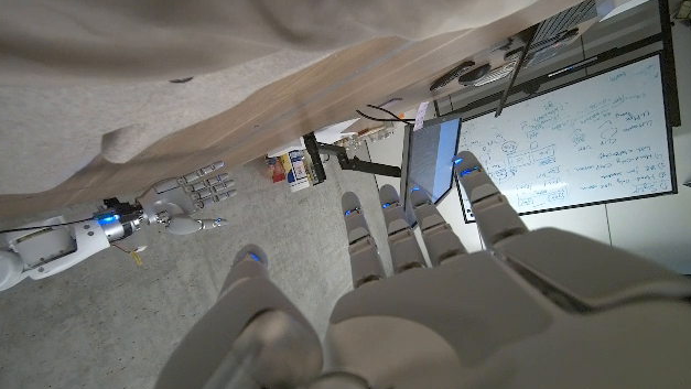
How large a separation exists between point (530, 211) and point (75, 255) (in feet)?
7.727

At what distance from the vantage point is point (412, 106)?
51.02 inches

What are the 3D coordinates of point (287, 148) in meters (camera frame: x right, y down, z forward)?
(-0.234, -0.169, 0.990)

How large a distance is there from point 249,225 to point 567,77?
211.7cm

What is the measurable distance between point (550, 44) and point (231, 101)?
1.043m

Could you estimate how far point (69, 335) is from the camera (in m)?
0.708

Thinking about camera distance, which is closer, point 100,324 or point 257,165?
point 100,324

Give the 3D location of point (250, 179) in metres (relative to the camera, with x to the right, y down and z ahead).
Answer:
(-0.520, -0.076, 1.345)

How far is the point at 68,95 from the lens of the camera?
155mm

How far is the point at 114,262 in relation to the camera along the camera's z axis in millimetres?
822

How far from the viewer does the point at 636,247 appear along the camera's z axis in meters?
1.777

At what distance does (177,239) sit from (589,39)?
8.119 feet

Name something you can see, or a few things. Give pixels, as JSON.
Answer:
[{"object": "coat", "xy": [135, 85]}]

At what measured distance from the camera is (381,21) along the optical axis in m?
0.128

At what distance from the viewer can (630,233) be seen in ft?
5.829

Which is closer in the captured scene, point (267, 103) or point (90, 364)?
point (267, 103)

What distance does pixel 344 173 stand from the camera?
7.096 feet

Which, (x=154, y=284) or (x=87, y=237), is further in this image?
(x=154, y=284)
